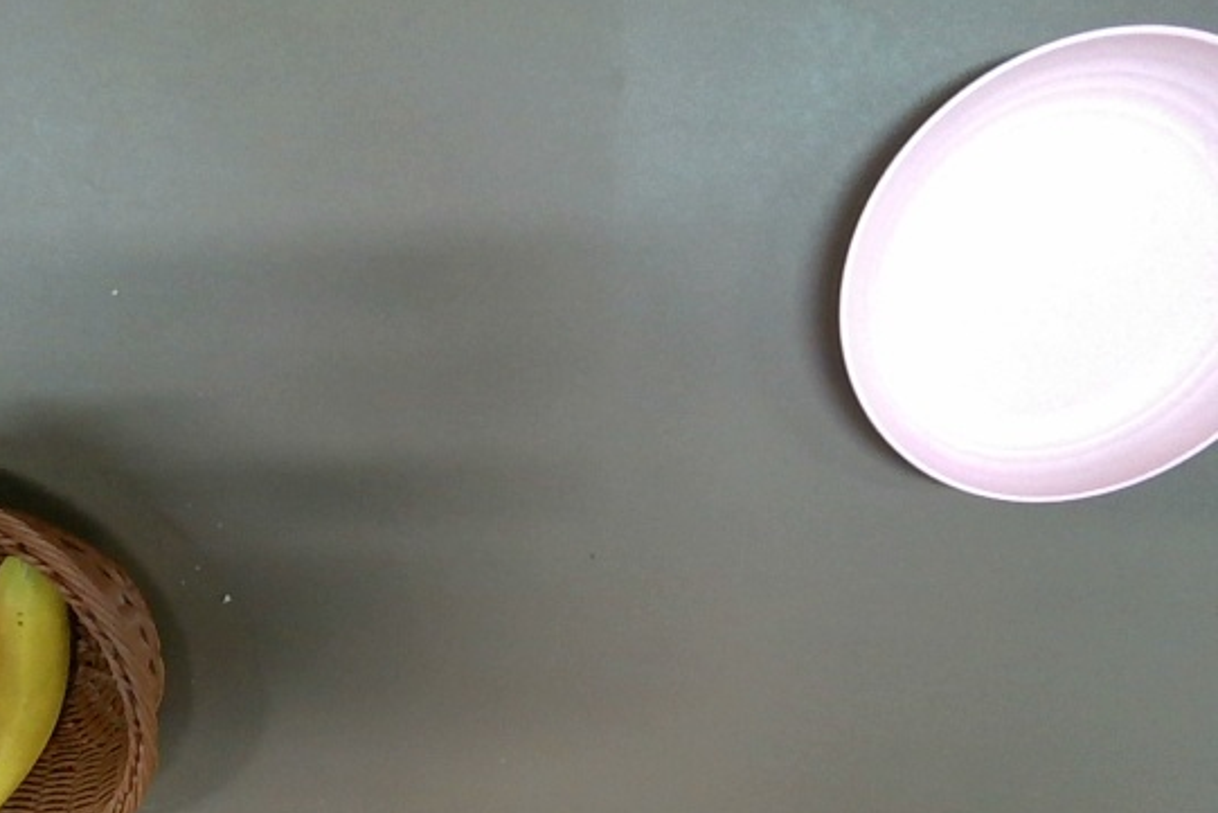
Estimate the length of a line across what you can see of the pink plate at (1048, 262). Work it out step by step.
True size ≈ 19.3 cm
Edges: (1027, 52), (1027, 501)
Size in pixels = 501 - 52 = 449 px
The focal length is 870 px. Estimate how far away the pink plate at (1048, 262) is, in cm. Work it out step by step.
Depth = focal length × true size / size in pixels = 870 × 19.3 / 449 = 37.4 cm
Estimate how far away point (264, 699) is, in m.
0.535
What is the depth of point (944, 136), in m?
0.369
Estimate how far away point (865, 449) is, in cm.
43.3
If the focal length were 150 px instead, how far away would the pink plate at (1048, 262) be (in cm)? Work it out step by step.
Depth = focal length × true size / size in pixels = 150 × 19.3 / 449 = 6.4 cm
